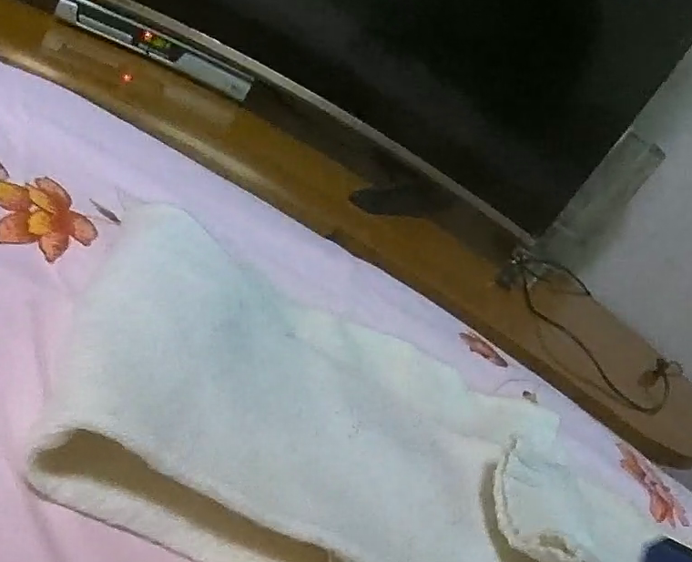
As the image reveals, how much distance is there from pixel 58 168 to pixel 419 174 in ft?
1.985

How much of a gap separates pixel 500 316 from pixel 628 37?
15.00 inches

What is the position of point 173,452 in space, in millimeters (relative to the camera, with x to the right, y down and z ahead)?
(-41, 40, 157)

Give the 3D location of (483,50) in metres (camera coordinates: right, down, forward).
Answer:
(0.163, -0.277, 0.771)

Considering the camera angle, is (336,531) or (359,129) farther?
(359,129)

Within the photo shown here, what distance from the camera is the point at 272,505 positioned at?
0.542 ft

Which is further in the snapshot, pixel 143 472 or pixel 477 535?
pixel 477 535

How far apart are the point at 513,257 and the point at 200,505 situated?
797 millimetres

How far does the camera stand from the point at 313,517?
0.565 feet

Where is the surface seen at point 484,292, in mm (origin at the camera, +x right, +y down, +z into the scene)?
(160, 10, 785)

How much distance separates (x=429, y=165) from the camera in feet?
2.718

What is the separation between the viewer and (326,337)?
27.7 centimetres

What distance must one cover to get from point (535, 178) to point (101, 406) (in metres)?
0.748

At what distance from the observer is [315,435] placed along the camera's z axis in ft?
0.673

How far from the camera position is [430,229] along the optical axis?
2.794 feet

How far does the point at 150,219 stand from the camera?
24.0 centimetres

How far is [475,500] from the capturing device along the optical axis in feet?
0.768

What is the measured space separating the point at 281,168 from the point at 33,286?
55.4cm

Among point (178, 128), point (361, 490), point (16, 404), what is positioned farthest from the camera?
point (178, 128)

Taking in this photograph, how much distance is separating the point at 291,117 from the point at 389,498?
0.699m

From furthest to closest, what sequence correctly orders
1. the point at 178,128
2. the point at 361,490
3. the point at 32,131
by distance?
1. the point at 178,128
2. the point at 32,131
3. the point at 361,490

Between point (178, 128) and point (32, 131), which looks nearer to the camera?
point (32, 131)

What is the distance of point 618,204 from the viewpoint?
105.9cm
